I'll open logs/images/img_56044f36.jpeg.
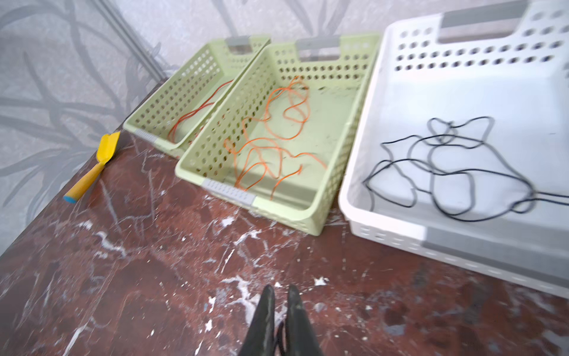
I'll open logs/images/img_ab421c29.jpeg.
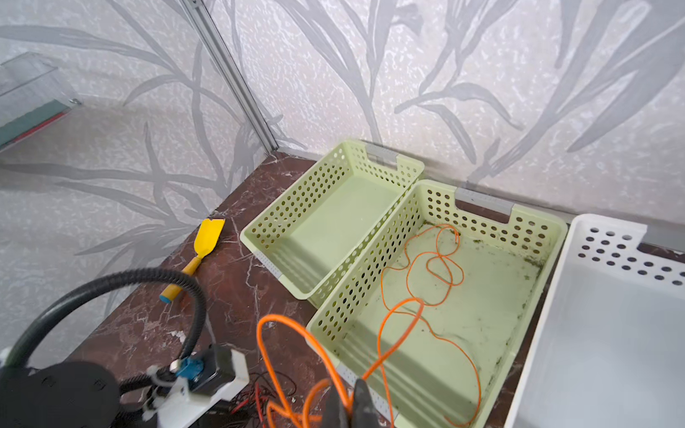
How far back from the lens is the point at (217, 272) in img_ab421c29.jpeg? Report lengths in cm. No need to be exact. 60
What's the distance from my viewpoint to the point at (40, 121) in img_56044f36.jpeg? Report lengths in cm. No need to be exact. 53
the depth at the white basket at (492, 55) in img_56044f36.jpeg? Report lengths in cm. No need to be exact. 27
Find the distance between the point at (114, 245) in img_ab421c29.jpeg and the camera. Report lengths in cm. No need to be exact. 65
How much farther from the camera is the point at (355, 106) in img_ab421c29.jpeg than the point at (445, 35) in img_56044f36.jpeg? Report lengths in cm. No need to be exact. 31
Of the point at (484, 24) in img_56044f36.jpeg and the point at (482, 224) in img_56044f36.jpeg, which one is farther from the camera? point at (484, 24) in img_56044f36.jpeg
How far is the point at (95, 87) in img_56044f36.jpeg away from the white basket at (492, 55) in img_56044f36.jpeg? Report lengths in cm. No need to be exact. 92
